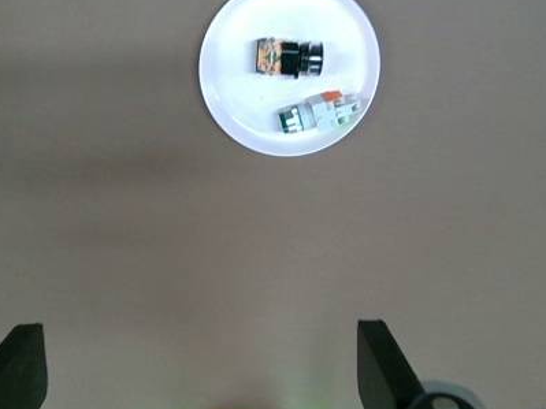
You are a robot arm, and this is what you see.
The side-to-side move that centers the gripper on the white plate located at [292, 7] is 7cm to the right.
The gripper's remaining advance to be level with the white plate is 38cm.
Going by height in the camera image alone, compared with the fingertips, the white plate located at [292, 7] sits higher.
